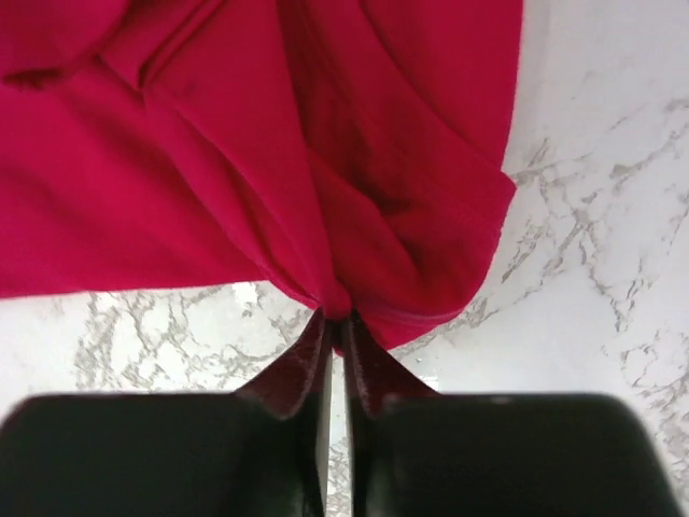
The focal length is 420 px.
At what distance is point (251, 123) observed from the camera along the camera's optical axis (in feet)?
0.441

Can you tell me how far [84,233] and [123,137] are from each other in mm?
42

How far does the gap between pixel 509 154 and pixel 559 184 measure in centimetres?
2.1

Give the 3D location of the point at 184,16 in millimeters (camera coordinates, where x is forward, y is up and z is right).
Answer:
(127, 74, -48)

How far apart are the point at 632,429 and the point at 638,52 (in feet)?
0.468

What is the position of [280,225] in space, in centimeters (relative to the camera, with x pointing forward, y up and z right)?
(14.4, 1.2, -2.1)

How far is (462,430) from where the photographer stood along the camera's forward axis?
0.105 ft

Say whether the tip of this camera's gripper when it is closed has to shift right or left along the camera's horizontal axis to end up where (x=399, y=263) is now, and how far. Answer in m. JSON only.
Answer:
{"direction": "right", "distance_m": 0.022}

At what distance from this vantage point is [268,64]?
131 millimetres

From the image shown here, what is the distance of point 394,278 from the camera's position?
5.87 inches

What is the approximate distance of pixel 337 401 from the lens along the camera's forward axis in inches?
7.45

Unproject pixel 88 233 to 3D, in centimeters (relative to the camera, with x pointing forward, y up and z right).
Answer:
(16.0, 1.0, -9.7)

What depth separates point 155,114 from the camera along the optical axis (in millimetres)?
138

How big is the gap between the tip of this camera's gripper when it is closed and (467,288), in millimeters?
48

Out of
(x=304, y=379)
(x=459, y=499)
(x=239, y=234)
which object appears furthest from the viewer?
(x=239, y=234)

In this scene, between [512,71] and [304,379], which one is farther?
[512,71]

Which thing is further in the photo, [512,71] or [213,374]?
[213,374]

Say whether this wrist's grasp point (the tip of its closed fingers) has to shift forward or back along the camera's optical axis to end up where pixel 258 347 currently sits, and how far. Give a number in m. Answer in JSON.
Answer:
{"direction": "forward", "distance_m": 0.033}

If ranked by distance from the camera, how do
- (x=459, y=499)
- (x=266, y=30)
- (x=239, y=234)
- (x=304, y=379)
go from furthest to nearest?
(x=239, y=234) → (x=266, y=30) → (x=304, y=379) → (x=459, y=499)

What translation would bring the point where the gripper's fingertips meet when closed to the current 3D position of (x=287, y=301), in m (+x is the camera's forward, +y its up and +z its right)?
(0.023, 0.004, -0.020)

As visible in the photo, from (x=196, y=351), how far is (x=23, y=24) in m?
0.131

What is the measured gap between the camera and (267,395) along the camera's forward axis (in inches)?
2.96

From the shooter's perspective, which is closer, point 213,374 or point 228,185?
point 228,185

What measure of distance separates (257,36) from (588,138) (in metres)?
0.113

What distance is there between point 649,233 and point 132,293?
0.202 meters

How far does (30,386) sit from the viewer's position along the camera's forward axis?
199mm

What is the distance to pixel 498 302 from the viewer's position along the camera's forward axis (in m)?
0.166
